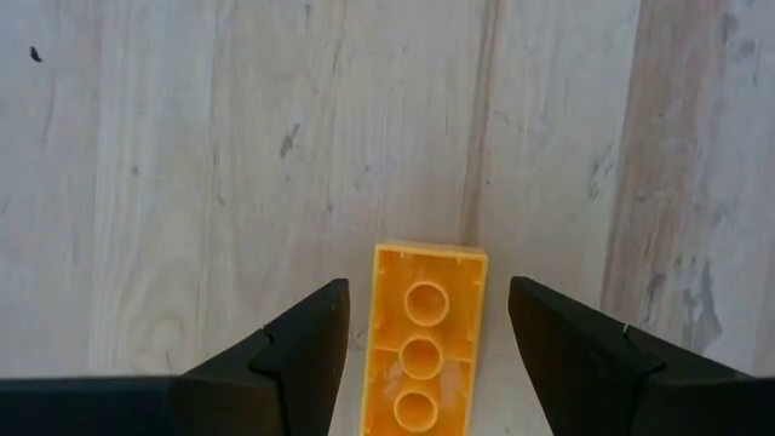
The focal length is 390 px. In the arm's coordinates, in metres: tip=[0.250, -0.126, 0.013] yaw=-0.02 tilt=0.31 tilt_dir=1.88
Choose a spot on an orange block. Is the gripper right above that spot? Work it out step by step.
Orange block: at (423, 343)
Going straight down, the gripper lands at: (427, 285)
Offset right in the picture ≈ -0.001 m
Offset up in the picture ≈ -0.017 m
Picture right, in the arm's axes = (cos(yaw), sin(yaw)) = (cos(-0.02), sin(-0.02)) = (1.000, -0.020)
Picture up, in the arm's axes = (-sin(yaw), cos(yaw)) = (0.020, 1.000)
Move = offset right × picture right + offset up × picture up = -0.001 × (1.000, -0.020) + (-0.017) × (0.020, 1.000) = (-0.001, -0.017) m
New position = tip + move = (0.250, -0.126) + (-0.001, -0.017) = (0.249, -0.143) m
Length of the move = √((-0.001)² + (-0.017)²) = 0.017 m
Lined up (within 0.02 m)? 0.017 < 0.02, so yes
